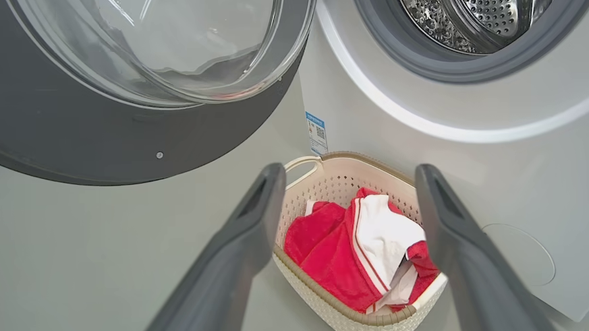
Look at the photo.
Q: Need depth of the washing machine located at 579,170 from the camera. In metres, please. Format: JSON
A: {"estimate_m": 0.320}
